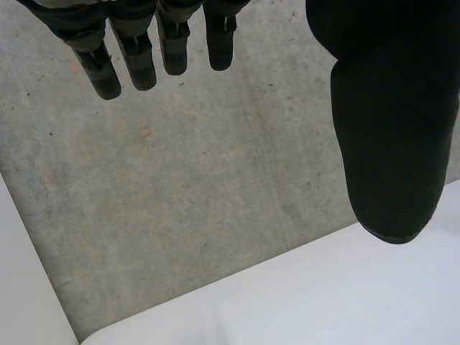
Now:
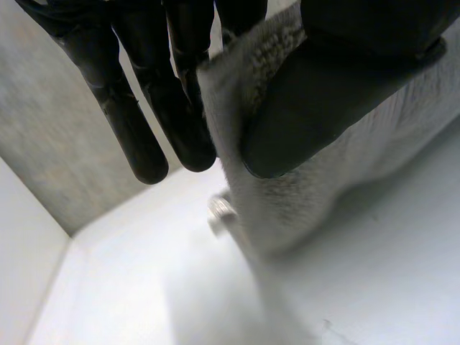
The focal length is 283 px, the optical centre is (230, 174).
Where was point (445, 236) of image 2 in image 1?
out of view
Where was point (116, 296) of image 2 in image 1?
out of view
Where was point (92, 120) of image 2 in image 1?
[126, 232]
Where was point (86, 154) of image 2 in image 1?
[114, 262]
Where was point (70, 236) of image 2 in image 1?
[80, 342]
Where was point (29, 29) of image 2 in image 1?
[93, 151]
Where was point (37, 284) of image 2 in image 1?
out of view
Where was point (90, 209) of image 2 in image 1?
[104, 314]
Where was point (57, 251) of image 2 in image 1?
out of view
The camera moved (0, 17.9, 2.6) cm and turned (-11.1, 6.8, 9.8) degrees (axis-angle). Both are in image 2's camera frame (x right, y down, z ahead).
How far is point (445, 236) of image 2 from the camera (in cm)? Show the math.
Same point in image 1: out of view, so can't triangulate
Depth ≈ 21.1 cm
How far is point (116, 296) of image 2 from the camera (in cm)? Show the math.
Same point in image 1: out of view, so can't triangulate
Depth ≈ 37.3 cm
